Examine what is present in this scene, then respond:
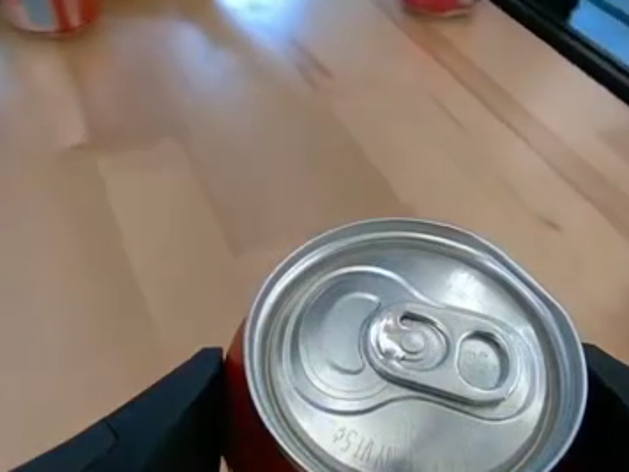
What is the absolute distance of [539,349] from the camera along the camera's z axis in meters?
0.09

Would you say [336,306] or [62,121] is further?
[62,121]

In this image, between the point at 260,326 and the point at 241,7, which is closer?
the point at 260,326

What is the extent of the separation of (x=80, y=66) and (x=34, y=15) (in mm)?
49

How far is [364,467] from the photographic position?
0.278ft

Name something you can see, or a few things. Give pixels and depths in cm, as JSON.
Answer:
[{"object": "red Coke can", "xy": [407, 412], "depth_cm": 8.8}]

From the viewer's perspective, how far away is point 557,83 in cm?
39.6

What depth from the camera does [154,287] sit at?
0.862ft

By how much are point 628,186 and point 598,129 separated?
2.06 inches

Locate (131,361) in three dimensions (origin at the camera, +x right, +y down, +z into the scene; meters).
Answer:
(-0.077, 0.053, 0.235)

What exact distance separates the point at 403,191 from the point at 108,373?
0.18 m

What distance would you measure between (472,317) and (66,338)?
0.652 ft

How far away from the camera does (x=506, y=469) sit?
3.24 inches

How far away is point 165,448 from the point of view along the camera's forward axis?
6.7 centimetres

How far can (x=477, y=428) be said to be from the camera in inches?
3.37

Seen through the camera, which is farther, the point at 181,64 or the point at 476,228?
the point at 181,64

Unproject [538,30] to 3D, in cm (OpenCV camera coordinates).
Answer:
(17.1, -15.7, 45.0)

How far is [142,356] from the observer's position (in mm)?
238
